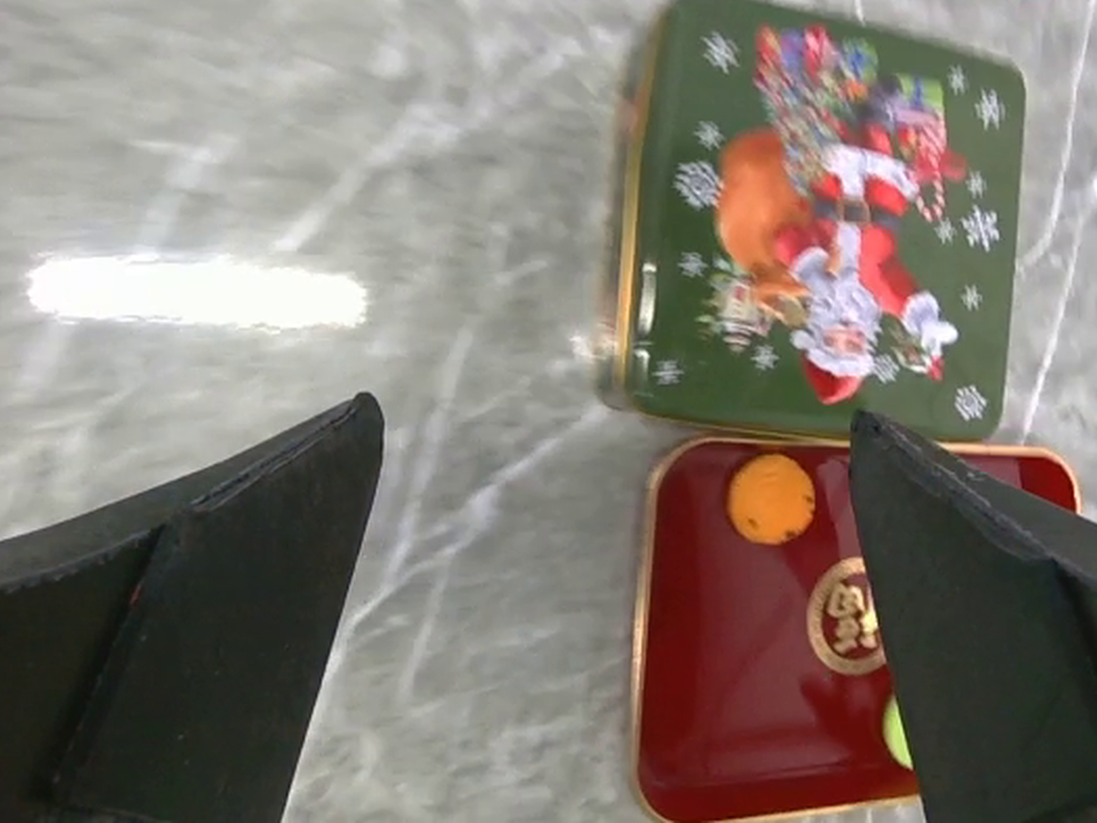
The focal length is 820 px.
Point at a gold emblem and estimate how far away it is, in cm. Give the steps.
Pixel: (841, 619)
Edge pixels: (829, 569), (852, 673)
Apparent size = sqrt((852 - 829)^2 + (673 - 569)^2) = 107 px
Physical size ≈ 5.2 cm
Distance from the camera = focal length * physical size / apparent size = 820 * 5.2 / 107 = 39.9 cm
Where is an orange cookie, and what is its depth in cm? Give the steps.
Pixel: (769, 500)
Edge pixels: (771, 454), (771, 544)
Apparent size = 544 - 454 = 90 px
Physical size ≈ 4.1 cm
Distance from the camera = focal length * physical size / apparent size = 820 * 4.1 / 90 = 37.4 cm
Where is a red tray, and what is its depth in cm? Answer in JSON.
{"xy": [757, 723], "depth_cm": 37.6}
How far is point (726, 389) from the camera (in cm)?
31.4
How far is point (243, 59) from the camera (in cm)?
32.0
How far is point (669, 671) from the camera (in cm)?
36.2
